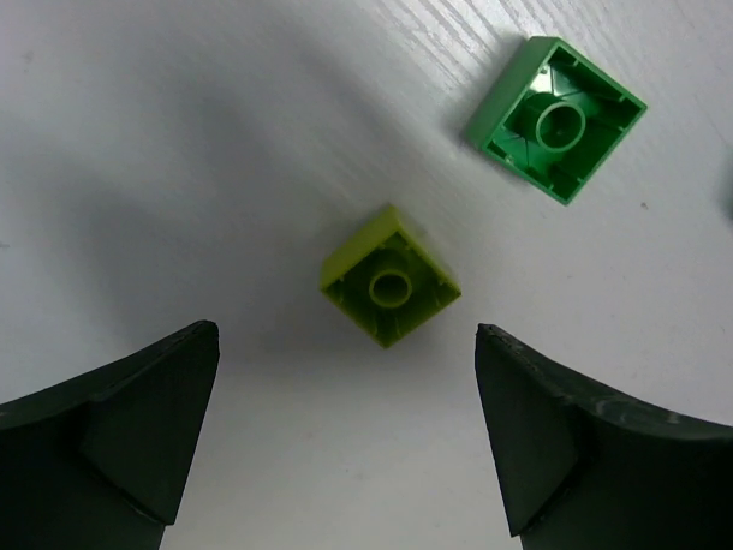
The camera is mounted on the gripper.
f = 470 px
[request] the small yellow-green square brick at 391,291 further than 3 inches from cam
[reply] Yep
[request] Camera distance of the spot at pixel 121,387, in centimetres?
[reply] Close to 9.1 centimetres.
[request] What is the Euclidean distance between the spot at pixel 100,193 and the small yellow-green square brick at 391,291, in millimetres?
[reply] Straight line: 99 millimetres.
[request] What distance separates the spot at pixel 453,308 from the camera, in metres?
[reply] It's 0.175 metres away.
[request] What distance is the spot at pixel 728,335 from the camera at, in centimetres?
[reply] It's 18.5 centimetres away.
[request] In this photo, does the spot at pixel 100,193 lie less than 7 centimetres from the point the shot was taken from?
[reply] Nope
